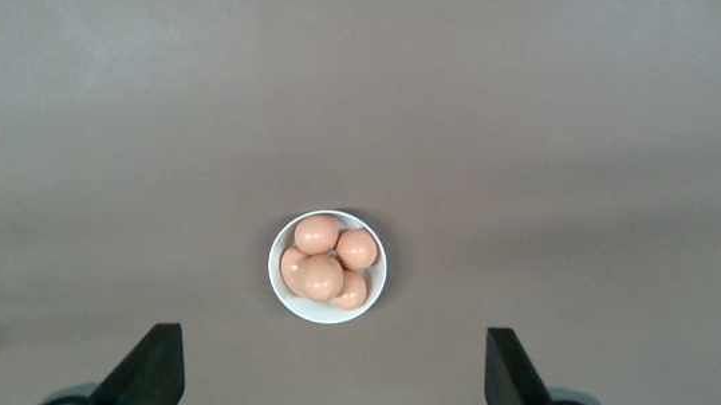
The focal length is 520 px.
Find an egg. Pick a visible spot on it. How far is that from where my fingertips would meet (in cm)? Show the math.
Where the fingertips would meet: pixel (339, 338), depth ≈ 16.4 cm
Egg: pixel (320, 275), depth ≈ 48.7 cm
Ahead = object depth - fingertip depth = 48.7 - 16.4 = 32.3 cm
Right of the fingertips ≈ -3.8 cm
Down from the fingertips ≈ 5.8 cm
Total distance = √(ahead² + right² + down²) = √(32.3² + (-3.8)² + 5.8²) = 33.0 cm
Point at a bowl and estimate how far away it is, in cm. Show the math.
Position in the image: (314, 311)
Opposite edges: (268, 266), (386, 266)
Size in the image = 386 - 268 = 118 px
True size ≈ 12.0 cm
Distance from the camera = focal length × true size / size in the image = 520 × 12.0 / 118 = 52.9 cm
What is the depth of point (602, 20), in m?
0.529
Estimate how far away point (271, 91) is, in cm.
54.0
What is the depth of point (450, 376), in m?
0.584
